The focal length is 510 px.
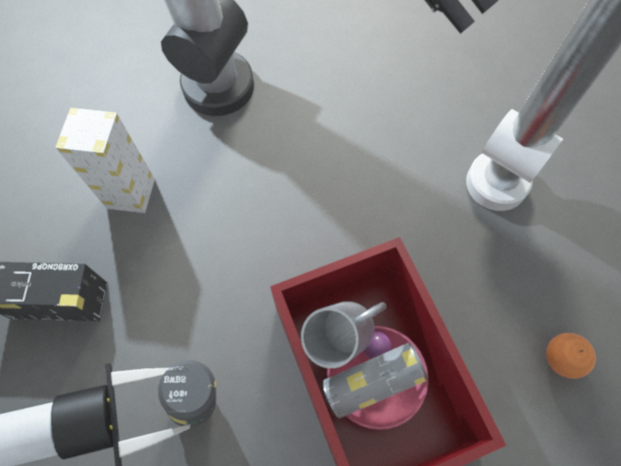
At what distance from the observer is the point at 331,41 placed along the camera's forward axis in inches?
41.24

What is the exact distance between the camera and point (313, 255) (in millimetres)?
861

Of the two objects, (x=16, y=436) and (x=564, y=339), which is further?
(x=564, y=339)

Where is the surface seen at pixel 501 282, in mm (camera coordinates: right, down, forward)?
(311, 81, 838)

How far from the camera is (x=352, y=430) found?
2.453ft

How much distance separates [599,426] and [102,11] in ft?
3.900

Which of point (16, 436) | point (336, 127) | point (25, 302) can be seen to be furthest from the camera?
point (336, 127)

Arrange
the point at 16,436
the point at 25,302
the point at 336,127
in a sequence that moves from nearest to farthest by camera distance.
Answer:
1. the point at 16,436
2. the point at 25,302
3. the point at 336,127

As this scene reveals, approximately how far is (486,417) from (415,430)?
0.136 m

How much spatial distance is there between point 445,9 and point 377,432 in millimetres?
581

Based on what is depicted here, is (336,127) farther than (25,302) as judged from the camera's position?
Yes

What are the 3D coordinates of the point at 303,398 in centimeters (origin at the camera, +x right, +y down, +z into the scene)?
(-1.0, 24.8, 76.9)

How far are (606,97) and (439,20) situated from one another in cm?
36.0

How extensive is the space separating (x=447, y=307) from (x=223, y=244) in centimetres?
38.2

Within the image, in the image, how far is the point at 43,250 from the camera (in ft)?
2.852

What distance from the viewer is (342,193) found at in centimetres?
90.7

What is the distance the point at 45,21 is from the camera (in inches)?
42.36

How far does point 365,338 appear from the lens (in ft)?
2.224

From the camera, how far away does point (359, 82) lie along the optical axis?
100.4cm

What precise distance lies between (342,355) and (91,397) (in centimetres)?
32.8

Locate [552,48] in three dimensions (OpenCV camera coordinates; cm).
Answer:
(48.8, -37.0, 103.3)

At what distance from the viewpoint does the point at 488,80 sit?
3.293 ft
